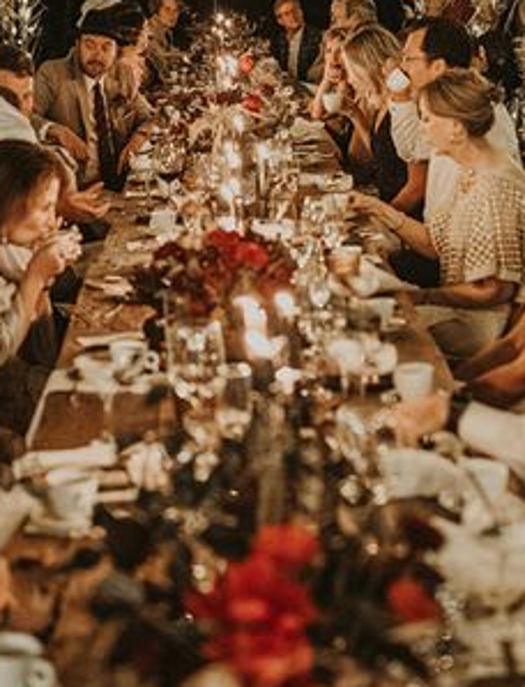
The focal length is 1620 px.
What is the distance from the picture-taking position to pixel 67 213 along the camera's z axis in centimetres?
735

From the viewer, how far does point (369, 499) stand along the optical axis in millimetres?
2924

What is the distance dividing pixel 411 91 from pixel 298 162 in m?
1.05

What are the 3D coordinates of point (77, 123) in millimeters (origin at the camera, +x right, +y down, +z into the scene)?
(-1079, -1277, 9362)

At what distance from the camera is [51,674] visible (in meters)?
2.27

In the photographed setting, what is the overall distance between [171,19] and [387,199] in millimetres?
6016

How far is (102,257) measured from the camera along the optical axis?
20.1 ft

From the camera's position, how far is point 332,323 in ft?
13.8

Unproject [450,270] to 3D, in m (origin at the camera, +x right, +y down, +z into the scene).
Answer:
(0.67, -0.26, 5.81)

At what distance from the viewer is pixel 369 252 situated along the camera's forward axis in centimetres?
609

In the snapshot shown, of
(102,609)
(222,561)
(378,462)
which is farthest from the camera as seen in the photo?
(378,462)

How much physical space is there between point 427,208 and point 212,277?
2282 mm

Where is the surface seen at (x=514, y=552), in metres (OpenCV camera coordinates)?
(0.43, 0.35, 2.82)

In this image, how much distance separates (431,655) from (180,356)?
5.44ft

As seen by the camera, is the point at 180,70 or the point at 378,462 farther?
the point at 180,70

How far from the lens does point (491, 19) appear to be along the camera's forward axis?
11025mm

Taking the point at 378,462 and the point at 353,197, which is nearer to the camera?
the point at 378,462

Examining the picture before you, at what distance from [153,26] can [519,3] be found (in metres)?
5.32

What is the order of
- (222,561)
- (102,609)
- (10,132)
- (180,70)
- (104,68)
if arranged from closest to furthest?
(102,609), (222,561), (10,132), (104,68), (180,70)

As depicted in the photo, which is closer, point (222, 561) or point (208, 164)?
point (222, 561)

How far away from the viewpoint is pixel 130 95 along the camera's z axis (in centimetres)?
1128

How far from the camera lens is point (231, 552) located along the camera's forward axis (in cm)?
232

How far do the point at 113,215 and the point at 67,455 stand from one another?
4.10 meters
